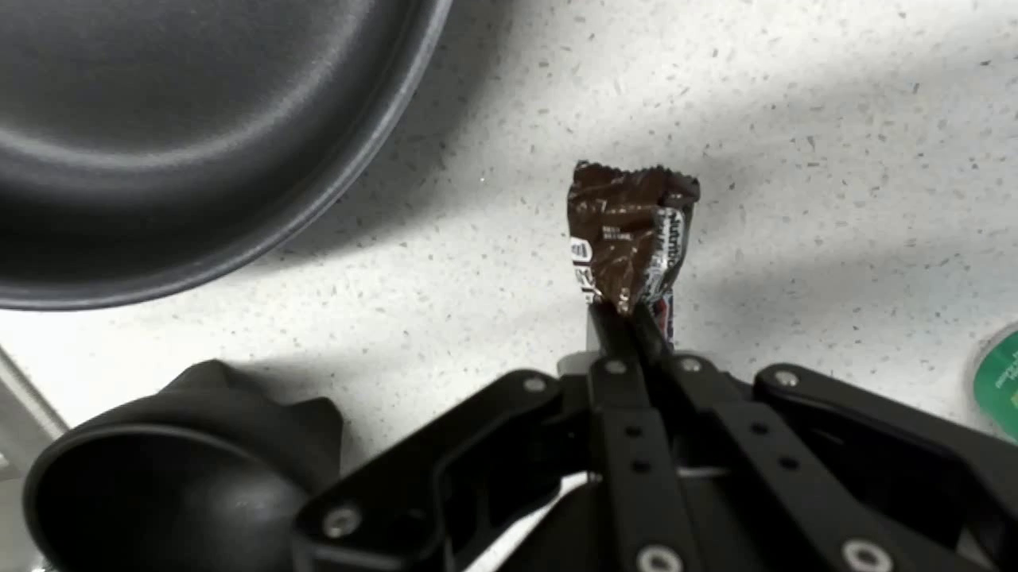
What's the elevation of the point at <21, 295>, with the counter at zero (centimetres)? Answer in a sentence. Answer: It's 5.7 centimeters up.
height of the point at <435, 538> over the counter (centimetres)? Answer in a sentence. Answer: Its height is 15.2 centimeters.
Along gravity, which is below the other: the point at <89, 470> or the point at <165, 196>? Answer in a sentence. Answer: It's the point at <165, 196>.
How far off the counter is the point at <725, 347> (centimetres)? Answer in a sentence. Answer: It's 0.0 centimeters up.
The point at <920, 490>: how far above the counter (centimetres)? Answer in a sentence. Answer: It's 13.2 centimeters up.
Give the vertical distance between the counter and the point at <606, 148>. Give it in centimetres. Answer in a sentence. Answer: Its height is 0.0 centimeters.
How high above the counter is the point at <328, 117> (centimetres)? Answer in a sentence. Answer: It's 1.8 centimeters up.
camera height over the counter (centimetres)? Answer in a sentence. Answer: The camera is at 20.8 centimeters.
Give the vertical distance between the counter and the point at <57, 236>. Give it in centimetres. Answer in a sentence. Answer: Its height is 3.0 centimeters.
